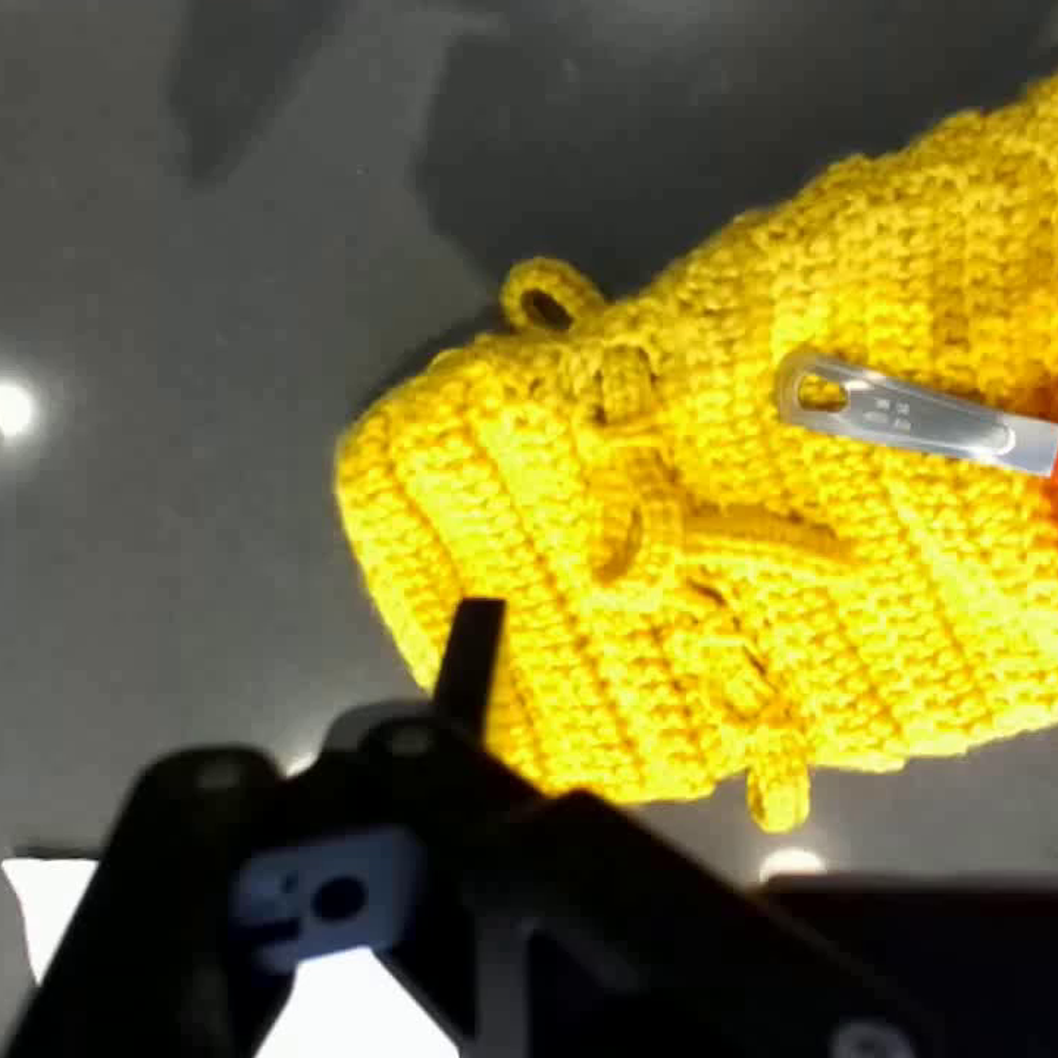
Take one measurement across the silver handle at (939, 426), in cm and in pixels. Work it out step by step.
Actual size ≈ 7.1 cm
Edges: (776, 381), (1055, 458)
Size in the image = √((1055 - 776)² + (458 - 381)²) = 289 px
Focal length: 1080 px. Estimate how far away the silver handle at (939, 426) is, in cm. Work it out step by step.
Depth = focal length × actual size / size in the image = 1080 × 7.1 / 289 = 26.5 cm
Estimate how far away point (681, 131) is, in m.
0.281
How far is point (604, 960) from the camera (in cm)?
8.2
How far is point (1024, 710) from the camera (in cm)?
30.1
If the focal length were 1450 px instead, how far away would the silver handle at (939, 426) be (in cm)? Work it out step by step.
Depth = focal length × actual size / size in the image = 1450 × 7.1 / 289 = 35.6 cm
